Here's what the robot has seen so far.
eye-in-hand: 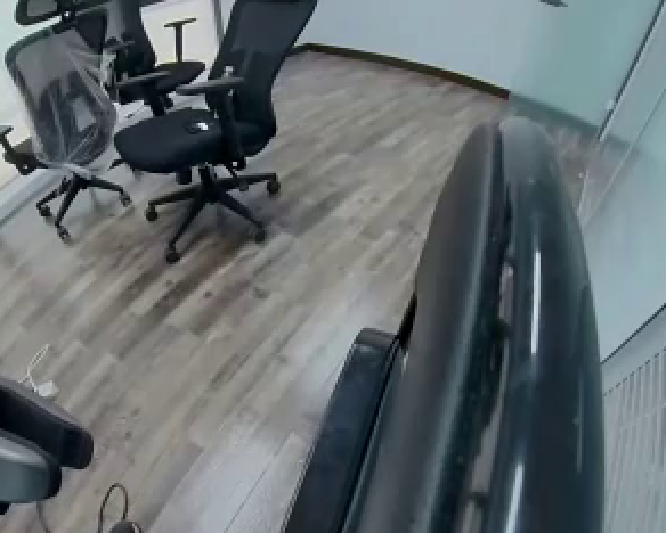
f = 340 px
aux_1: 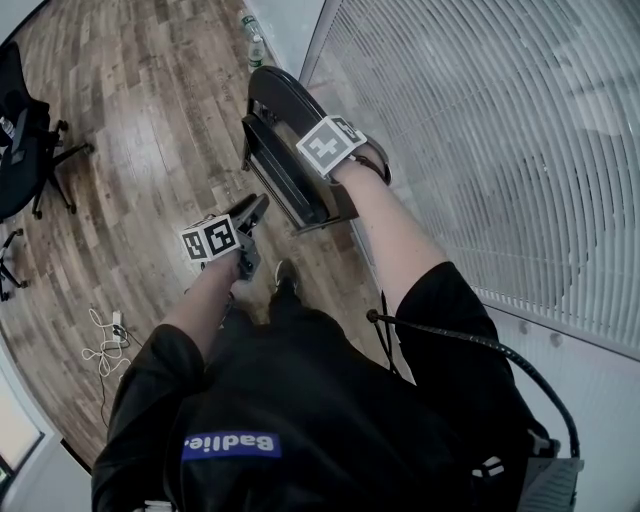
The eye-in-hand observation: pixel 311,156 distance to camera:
2.3 m
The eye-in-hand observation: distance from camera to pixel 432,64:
3.7 m
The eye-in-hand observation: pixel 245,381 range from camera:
1.1 m
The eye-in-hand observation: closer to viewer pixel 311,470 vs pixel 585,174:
pixel 311,470
